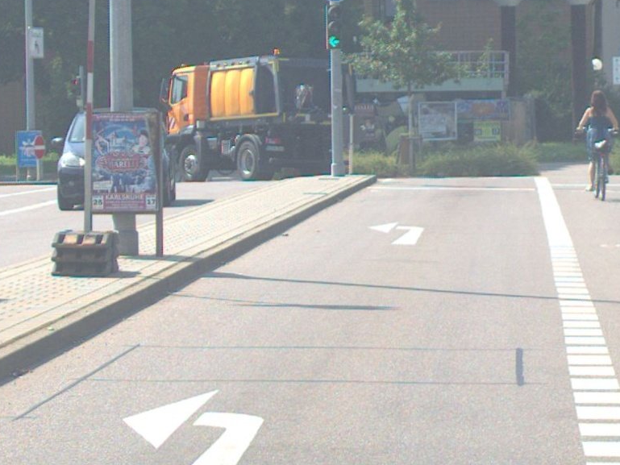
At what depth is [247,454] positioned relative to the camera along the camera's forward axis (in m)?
12.0

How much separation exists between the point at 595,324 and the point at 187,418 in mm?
6326

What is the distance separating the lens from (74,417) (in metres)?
13.3

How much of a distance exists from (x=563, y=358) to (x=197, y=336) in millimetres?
2749

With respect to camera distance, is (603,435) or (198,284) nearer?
(603,435)

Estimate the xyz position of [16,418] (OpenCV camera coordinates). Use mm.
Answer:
(-1407, 886, 13273)

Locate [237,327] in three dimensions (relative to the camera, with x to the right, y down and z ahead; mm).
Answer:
(-488, 633, 18604)

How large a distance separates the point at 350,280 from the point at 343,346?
19.4 ft

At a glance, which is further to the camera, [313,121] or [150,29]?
[313,121]

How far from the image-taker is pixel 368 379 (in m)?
15.2

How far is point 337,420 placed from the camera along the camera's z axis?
43.2ft

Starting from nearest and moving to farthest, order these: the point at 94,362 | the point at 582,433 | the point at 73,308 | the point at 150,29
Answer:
the point at 582,433, the point at 94,362, the point at 73,308, the point at 150,29

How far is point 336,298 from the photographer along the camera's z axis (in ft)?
69.9

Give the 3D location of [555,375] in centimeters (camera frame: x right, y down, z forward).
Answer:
(135, 78, 1515)

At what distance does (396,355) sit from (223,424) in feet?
11.6

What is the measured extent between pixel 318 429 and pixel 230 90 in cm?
5828

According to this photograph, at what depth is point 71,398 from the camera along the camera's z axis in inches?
558

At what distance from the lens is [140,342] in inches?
683

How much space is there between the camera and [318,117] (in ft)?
220

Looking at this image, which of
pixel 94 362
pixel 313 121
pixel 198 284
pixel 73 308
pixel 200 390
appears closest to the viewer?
pixel 200 390

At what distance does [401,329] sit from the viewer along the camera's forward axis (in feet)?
60.9

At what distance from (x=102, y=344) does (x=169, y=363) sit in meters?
1.01

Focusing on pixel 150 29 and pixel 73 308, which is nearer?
pixel 73 308
